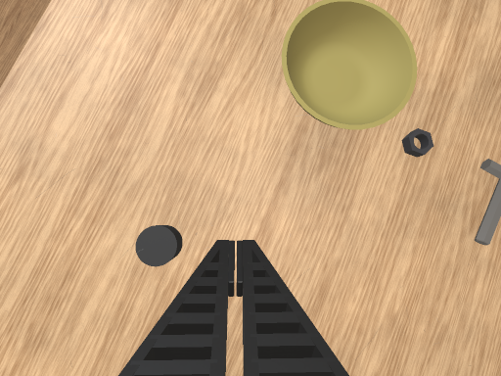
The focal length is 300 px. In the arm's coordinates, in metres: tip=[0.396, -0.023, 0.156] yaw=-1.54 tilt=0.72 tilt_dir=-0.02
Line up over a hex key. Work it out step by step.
Hex key: pixel (492, 207)
Going straight down, the gripper lands at: (230, 237)
Gap right in the image ≈ 0.178 m
Gap up in the image ≈ 0.022 m
Image right, in the arm's axes = (cos(yaw), sin(yaw)) = (cos(-1.54), sin(-1.54)) = (0.031, -1.000)
Image up, in the arm's axes = (-sin(yaw), cos(yaw)) = (1.000, 0.031)
Move = gap right · image right + gap up · image up = 0.178 · (0.031, -1.000) + 0.022 · (1.000, 0.031) = (0.028, -0.177) m
New position = tip + move = (0.396, -0.023) + (0.028, -0.177) = (0.424, -0.200) m
Length of the move = √(0.028² + (-0.177)²) = 0.179 m
Already lined up (within 0.02 m)? 0.179 ≥ 0.02, so no
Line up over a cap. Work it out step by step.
Cap: pixel (159, 245)
Going straight down, the gripper lands at: (230, 237)
Gap right in the image ≈ -0.040 m
Gap up in the image ≈ -0.004 m
Image right, in the arm's axes = (cos(yaw), sin(yaw)) = (cos(-1.54), sin(-1.54)) = (0.031, -1.000)
Image up, in the arm's axes = (-sin(yaw), cos(yaw)) = (1.000, 0.031)
Move = gap right · image right + gap up · image up = -0.040 · (0.031, -1.000) + (-0.004) · (1.000, 0.031) = (-0.005, 0.040) m
New position = tip + move = (0.396, -0.023) + (-0.005, 0.040) = (0.391, 0.017) m
Length of the move = √((-0.005)² + 0.040²) = 0.040 m
Already lined up (within 0.02 m)? 0.040 ≥ 0.02, so no
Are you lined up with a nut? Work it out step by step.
Nut: pixel (423, 141)
Going straight down, the gripper lands at: (230, 237)
Gap right in the image ≈ 0.132 m
Gap up in the image ≈ 0.066 m
Image right, in the arm's axes = (cos(yaw), sin(yaw)) = (cos(-1.54), sin(-1.54)) = (0.031, -1.000)
Image up, in the arm's axes = (-sin(yaw), cos(yaw)) = (1.000, 0.031)
Move = gap right · image right + gap up · image up = 0.132 · (0.031, -1.000) + 0.066 · (1.000, 0.031) = (0.070, -0.130) m
New position = tip + move = (0.396, -0.023) + (0.070, -0.130) = (0.466, -0.153) m
Length of the move = √(0.070² + (-0.130)²) = 0.148 m
Lined up (within 0.02 m)? 0.148 ≥ 0.02, so no
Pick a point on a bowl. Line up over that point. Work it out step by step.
Bowl: pixel (348, 63)
Going straight down, the gripper lands at: (230, 237)
Gap right in the image ≈ 0.080 m
Gap up in the image ≈ 0.120 m
Image right, in the arm's axes = (cos(yaw), sin(yaw)) = (cos(-1.54), sin(-1.54)) = (0.031, -1.000)
Image up, in the arm's axes = (-sin(yaw), cos(yaw)) = (1.000, 0.031)
Move = gap right · image right + gap up · image up = 0.080 · (0.031, -1.000) + 0.120 · (1.000, 0.031) = (0.122, -0.076) m
New position = tip + move = (0.396, -0.023) + (0.122, -0.076) = (0.518, -0.099) m
Length of the move = √(0.122² + (-0.076)²) = 0.144 m
Already lined up (within 0.02 m)? 0.144 ≥ 0.02, so no
